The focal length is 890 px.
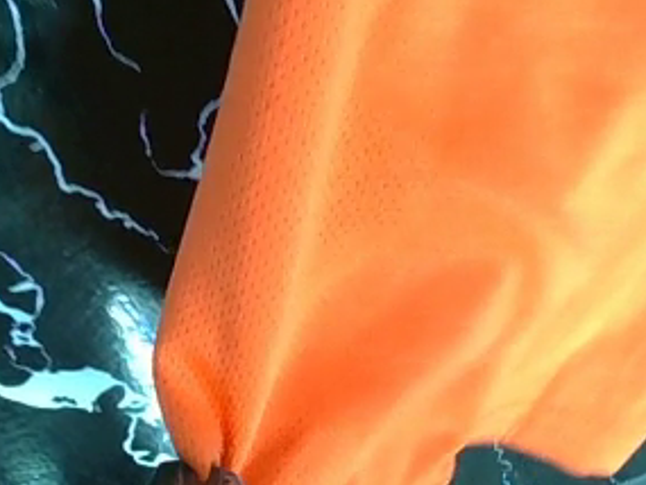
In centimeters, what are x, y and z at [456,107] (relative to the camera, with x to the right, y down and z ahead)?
(2.6, -2.6, 18.3)

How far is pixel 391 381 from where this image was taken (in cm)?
20.6

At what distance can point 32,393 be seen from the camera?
0.206 m

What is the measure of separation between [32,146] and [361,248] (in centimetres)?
6.9

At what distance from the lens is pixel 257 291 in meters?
0.147

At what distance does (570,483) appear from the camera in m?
0.330

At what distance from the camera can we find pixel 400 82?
0.571ft

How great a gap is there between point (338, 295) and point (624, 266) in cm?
8.0

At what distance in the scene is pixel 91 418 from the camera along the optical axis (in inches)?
8.59

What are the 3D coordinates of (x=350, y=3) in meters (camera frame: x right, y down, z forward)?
(0.004, -0.038, 0.150)

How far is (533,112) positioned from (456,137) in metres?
0.017

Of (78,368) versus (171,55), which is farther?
(78,368)

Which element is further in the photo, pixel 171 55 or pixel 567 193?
pixel 567 193

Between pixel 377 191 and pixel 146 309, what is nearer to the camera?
pixel 377 191

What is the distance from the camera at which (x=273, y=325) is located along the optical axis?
0.149 metres

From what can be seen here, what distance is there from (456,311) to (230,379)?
2.96 inches

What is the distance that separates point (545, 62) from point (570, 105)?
0.47 inches

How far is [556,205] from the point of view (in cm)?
20.3

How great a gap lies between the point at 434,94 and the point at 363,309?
47 mm

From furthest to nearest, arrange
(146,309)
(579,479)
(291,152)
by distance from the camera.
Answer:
(579,479) > (146,309) > (291,152)

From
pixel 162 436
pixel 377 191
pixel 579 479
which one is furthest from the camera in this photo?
pixel 579 479

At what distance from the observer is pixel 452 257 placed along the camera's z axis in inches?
7.83

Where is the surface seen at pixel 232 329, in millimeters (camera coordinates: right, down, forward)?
(-15, 15, 146)
